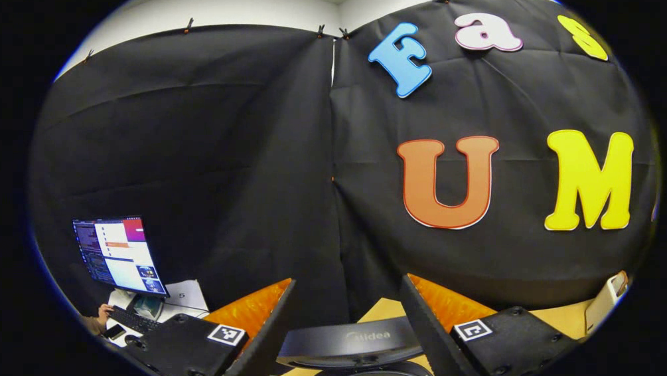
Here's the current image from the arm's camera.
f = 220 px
What's the camera depth reading for pixel (348, 114)?
A: 38.8 cm B: 78.2 cm
B
Need depth of pixel (424, 135) from the camera.
A: 109.3 cm B: 58.5 cm
B
Depth of pixel (527, 243) from the viewer?
A: 9.1 cm B: 18.0 cm C: 4.7 cm D: 35.3 cm
D
How much distance separates the camera from pixel (182, 153)?
A: 105.6 cm B: 59.6 cm
B
What is the distance between the camera and pixel (285, 66)?
A: 72.4 cm B: 117.1 cm C: 306.6 cm D: 189.5 cm
A
Can you tell if pixel (466, 99) is more than 20 cm away from the camera?
A: No B: Yes
B
